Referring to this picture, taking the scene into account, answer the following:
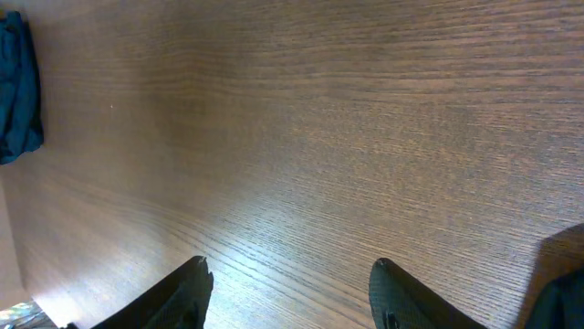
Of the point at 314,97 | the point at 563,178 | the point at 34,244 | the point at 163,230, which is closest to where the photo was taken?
the point at 563,178

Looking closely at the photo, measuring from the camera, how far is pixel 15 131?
1.641 feet

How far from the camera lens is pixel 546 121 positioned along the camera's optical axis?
145 mm

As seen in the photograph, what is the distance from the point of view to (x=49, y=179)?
0.570 m

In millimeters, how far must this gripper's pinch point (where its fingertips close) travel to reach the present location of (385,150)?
124

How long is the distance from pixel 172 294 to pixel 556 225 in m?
0.181

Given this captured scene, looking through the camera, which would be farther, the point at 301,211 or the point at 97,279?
the point at 97,279

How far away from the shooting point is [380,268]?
8.6cm

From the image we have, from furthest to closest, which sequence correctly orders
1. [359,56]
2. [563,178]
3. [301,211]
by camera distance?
[301,211]
[359,56]
[563,178]

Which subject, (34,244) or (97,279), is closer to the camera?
(97,279)

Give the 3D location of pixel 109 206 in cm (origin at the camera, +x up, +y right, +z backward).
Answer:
(-6.3, -26.8, -43.7)

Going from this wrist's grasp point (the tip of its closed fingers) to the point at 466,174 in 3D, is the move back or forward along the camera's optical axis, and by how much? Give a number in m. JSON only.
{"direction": "forward", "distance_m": 0.073}

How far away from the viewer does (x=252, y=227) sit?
271mm

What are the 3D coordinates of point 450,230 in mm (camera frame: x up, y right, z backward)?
(-40, 97, -177)

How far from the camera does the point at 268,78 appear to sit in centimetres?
23.6

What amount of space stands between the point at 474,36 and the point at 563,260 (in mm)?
124

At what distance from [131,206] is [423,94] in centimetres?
38.1

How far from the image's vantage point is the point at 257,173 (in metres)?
0.258

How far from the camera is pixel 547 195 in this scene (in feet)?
0.487

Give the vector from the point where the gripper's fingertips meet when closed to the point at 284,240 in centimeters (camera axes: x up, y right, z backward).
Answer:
(-3.1, -0.4, -15.7)

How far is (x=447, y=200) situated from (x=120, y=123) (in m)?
0.382

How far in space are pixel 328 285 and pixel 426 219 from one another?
9.5 cm

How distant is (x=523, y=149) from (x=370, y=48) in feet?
0.335

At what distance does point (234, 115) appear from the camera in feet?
0.865

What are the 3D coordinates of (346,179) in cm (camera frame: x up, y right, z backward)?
(-1.1, 4.0, -21.1)

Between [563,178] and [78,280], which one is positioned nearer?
[563,178]

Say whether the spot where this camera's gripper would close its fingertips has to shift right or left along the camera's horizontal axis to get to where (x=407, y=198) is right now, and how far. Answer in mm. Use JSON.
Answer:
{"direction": "right", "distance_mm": 76}
